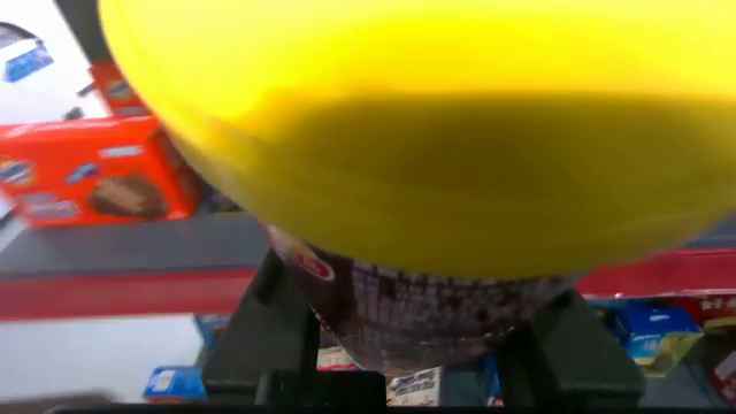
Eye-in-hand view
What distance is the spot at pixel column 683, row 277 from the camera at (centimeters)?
32.8 centimetres
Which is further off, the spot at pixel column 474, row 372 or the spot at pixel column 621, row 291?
The spot at pixel column 474, row 372
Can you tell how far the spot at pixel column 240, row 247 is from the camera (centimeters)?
34.6 centimetres
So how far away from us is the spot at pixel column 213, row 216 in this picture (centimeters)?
38.1 centimetres
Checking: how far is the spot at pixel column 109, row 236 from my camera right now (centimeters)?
36.4 centimetres
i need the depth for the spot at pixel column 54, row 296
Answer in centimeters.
34.4 centimetres
